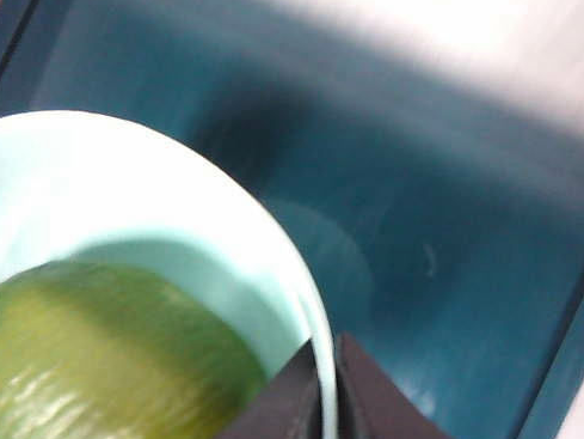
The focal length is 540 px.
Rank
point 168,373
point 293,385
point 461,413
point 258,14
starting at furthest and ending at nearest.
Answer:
1. point 258,14
2. point 461,413
3. point 168,373
4. point 293,385

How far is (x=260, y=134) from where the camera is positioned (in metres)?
0.214

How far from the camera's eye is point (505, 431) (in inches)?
7.53

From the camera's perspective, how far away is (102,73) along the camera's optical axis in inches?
8.88

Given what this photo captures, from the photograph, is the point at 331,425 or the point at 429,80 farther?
the point at 429,80

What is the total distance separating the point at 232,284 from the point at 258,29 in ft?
0.387

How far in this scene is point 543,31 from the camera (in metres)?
0.201

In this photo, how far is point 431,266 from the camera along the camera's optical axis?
0.200m

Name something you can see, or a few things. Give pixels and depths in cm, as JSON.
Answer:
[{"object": "dark tray", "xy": [473, 285], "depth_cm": 19.7}, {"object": "teal bowl", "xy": [115, 189], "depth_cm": 14.1}, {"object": "green avocado", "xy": [103, 380], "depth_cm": 12.1}]

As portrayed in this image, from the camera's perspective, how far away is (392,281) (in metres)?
0.202

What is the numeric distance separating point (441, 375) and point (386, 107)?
0.103 m

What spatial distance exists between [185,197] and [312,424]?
6.5 centimetres

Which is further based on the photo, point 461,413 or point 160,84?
point 160,84

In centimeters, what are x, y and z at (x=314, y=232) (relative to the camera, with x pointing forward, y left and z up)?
(20.8, -0.9, -0.5)

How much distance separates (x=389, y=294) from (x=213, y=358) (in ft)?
0.294

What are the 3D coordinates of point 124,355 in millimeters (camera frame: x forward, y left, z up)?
(124, 37, -31)

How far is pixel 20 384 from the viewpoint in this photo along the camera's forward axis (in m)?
0.122

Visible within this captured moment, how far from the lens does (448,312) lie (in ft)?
0.648
